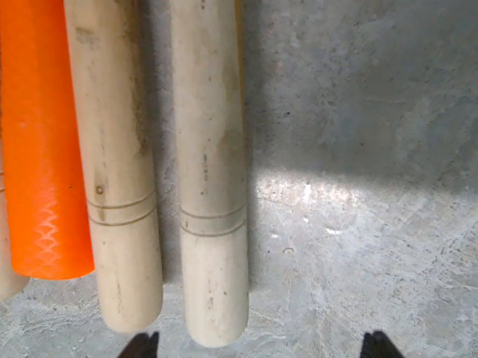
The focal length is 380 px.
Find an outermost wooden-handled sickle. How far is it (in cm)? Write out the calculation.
Pixel: (210, 130)
Endpoints: (172, 74), (243, 72)
Apparent size = sqrt((243 - 172)^2 + (74 - 72)^2) = 71 px
Real size: about 2.1 cm
Distance = focal length * real size / apparent size = 380 * 2.1 / 71 = 11.2 cm
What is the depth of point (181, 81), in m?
0.11
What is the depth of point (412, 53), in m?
0.12
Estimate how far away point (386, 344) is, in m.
0.09
